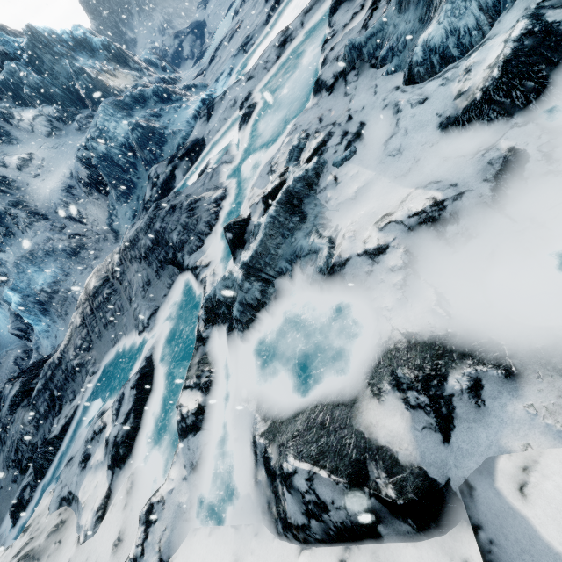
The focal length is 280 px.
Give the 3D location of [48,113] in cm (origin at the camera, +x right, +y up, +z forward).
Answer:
(-2366, 1704, 2862)

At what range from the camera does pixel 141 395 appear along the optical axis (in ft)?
22.8

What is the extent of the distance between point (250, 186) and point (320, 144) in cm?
310

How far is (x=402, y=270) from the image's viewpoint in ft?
11.9

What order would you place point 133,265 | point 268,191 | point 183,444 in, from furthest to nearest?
point 133,265, point 268,191, point 183,444

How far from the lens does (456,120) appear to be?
3.95 m

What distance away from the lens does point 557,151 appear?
3.04 metres

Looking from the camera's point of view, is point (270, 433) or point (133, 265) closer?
point (270, 433)

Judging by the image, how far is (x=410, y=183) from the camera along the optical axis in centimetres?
416

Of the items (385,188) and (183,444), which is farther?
(183,444)

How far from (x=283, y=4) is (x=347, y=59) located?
15.7 meters

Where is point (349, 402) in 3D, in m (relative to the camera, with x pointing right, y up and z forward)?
(0.80, -1.43, 3.29)

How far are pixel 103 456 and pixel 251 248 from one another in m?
6.46

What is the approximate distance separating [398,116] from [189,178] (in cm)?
1240

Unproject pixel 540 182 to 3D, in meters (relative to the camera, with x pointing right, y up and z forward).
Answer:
(2.81, 1.07, 3.04)

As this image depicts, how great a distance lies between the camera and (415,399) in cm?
264

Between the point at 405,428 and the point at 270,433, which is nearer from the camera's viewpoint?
the point at 405,428

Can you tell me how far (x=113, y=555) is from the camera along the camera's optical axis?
16.4ft

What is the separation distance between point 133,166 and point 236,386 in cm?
2106

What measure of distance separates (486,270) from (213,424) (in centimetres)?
479

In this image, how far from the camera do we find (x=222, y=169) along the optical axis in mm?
10953

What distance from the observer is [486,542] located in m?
2.06

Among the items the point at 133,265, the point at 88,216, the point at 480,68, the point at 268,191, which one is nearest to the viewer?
the point at 480,68
